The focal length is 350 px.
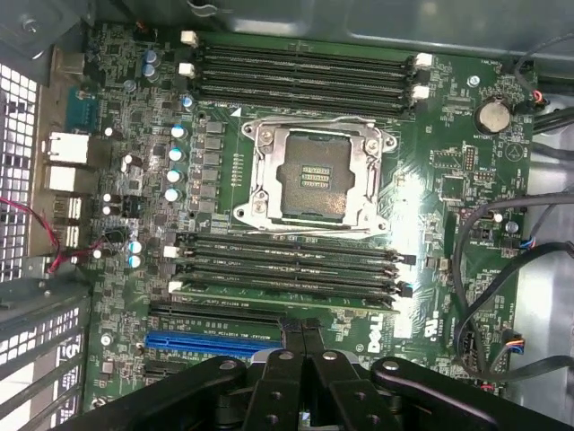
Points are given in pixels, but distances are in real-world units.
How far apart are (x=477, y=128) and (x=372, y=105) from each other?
73 mm

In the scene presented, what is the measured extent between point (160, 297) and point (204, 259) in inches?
1.58

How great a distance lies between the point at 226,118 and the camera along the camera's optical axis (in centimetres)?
23.6

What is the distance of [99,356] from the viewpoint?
0.238 meters

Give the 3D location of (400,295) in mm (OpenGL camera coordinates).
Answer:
(72, -48, -224)

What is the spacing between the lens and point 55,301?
0.675 ft

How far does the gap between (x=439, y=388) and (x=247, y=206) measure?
0.544 ft

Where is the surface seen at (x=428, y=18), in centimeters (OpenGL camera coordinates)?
(8.3, 11.8, -20.4)

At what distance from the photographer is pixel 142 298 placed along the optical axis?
23.7 centimetres

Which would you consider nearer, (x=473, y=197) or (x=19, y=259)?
(x=19, y=259)

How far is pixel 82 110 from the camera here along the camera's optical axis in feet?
0.749

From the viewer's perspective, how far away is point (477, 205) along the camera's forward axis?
0.779 ft

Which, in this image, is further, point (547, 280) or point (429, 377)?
point (547, 280)

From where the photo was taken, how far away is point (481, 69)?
236mm

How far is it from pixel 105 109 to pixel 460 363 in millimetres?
294

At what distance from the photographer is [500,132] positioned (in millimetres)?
235

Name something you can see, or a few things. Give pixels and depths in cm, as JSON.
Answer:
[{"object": "blue connector", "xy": [202, 341], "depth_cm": 23.0}, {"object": "motherboard", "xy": [439, 216], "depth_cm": 23.6}]

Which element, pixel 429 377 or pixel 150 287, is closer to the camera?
pixel 429 377
